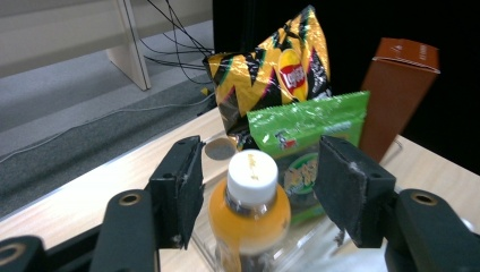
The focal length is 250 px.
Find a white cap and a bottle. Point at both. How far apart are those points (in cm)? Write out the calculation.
White cap: pixel (253, 177), depth ≈ 14.3 cm
Bottle: pixel (249, 205), depth ≈ 14.9 cm
Offset across the image ≈ 1.8 cm
Depth offset = 14.9 - 14.3 = 0.6 cm
Distance = sqrt(offset across the image^2 + depth offset^2) = sqrt(1.8^2 + 0.6^2) = 1.9 cm
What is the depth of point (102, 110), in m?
1.463
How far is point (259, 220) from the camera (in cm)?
15.5
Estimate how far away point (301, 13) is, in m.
0.290
